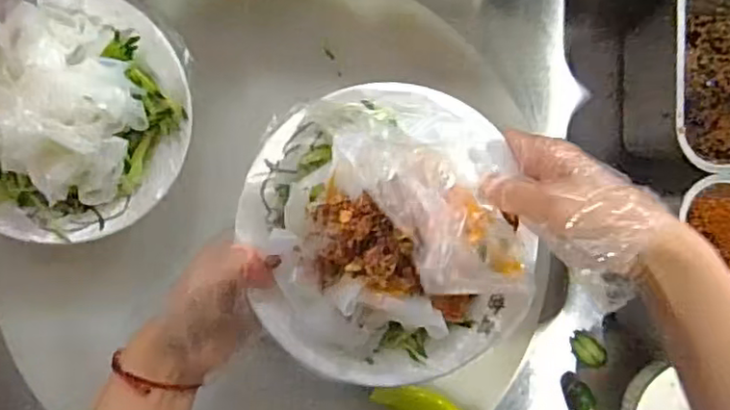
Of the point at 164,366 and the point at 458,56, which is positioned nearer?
the point at 164,366

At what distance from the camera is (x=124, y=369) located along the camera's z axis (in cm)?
39.2

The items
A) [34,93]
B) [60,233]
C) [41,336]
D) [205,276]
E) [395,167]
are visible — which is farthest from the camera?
[41,336]

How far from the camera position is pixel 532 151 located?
395mm

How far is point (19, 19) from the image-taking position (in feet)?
1.489

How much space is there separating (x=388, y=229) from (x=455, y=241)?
4.2 centimetres

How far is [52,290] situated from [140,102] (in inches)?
7.15

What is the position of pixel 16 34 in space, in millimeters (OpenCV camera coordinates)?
(-239, -117, 451)

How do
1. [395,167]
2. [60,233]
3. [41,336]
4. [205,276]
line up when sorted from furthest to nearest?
1. [41,336]
2. [60,233]
3. [205,276]
4. [395,167]

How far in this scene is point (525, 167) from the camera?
0.399m

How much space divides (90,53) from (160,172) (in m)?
0.096

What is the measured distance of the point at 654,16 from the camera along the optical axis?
1.776 feet

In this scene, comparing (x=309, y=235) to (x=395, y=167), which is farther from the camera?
(x=309, y=235)

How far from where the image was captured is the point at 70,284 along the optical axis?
1.768ft

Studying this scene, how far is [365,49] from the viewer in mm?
541

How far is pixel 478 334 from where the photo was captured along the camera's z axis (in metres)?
0.411

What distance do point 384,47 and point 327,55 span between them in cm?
4.9

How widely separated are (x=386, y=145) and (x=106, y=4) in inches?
10.75

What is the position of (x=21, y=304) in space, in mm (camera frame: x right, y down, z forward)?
(-280, 82, 523)

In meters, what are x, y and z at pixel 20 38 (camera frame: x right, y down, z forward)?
(-0.236, -0.114, 0.449)

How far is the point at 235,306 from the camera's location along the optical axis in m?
0.395

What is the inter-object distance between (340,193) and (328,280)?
0.181 ft

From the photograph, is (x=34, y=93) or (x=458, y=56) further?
(x=458, y=56)
